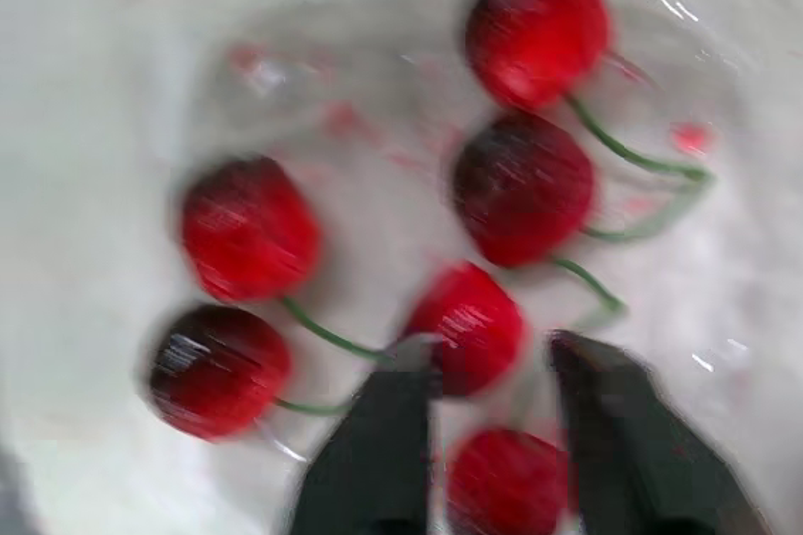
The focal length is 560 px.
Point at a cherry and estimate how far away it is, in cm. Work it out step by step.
Location: (220, 361)
Endpoints: (178, 428), (253, 316)
Apparent size = √((253 - 178)² + (428 - 316)²) = 135 px
Real size ≈ 3.1 cm
Depth = focal length · real size / apparent size = 560 · 3.1 / 135 = 12.9 cm
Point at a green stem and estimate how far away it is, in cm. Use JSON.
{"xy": [290, 302], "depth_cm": 13.1}
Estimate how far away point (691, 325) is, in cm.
12.8
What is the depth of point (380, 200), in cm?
12.8
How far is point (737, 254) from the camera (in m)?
0.126
